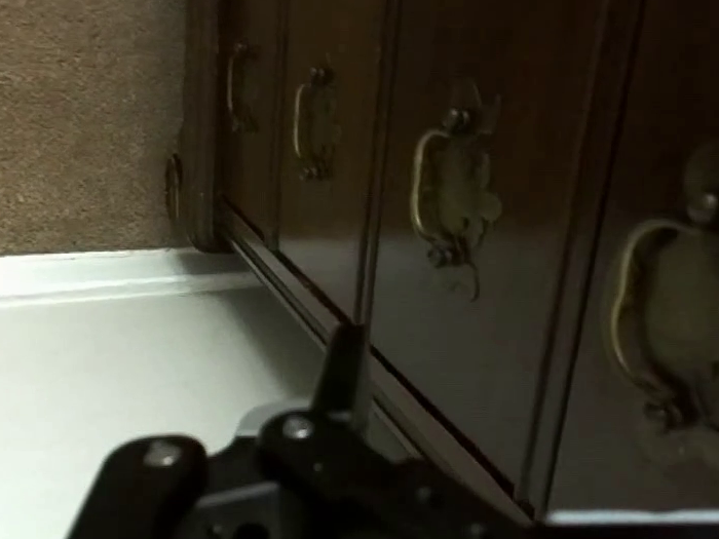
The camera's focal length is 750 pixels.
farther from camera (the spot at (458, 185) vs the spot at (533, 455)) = The spot at (458, 185).
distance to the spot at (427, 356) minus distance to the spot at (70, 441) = -17.1 centimeters.
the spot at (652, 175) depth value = 21.8 centimeters.
